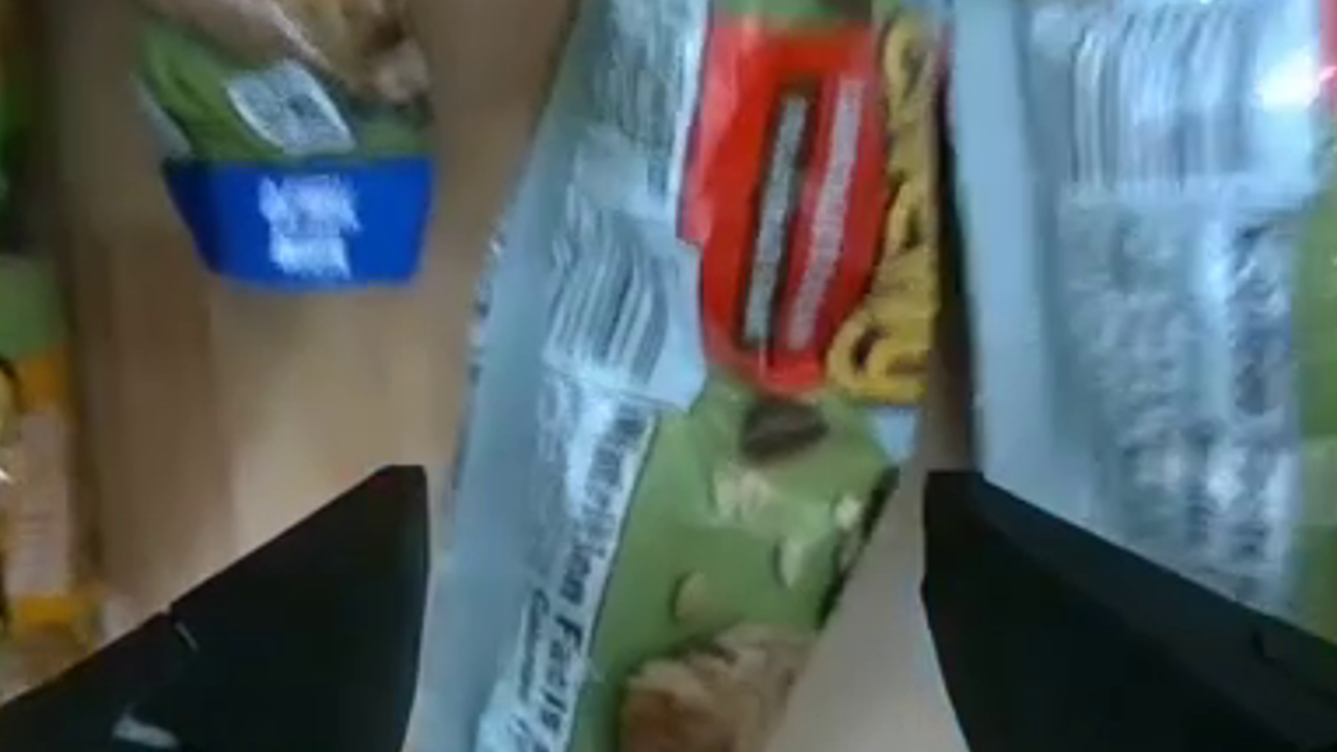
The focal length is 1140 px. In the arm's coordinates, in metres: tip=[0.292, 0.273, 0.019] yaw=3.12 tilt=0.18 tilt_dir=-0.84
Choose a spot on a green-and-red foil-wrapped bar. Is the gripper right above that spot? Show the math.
Green-and-red foil-wrapped bar: at (757, 379)
Where the gripper would land: (678, 516)
Gap right in the picture ≈ 0.007 m
Gap up in the picture ≈ 0.016 m
Picture right, in the arm's axes = (cos(yaw), sin(yaw)) = (cos(3.12), sin(3.12)) = (-1.000, 0.022)
Picture up, in the arm's axes = (-sin(yaw), cos(yaw)) = (-0.022, -1.000)
Move = gap right × picture right + gap up × picture up = 0.007 × (-1.000, 0.022) + 0.016 × (-0.022, -1.000) = (-0.007, -0.016) m
Target = tip + move = (0.292, 0.273) + (-0.007, -0.016) = (0.285, 0.257) m
Distance to move = √((-0.007)² + (-0.016)²) = 0.017 m
Lined up (within 0.02 m)? 0.017 < 0.02, so yes
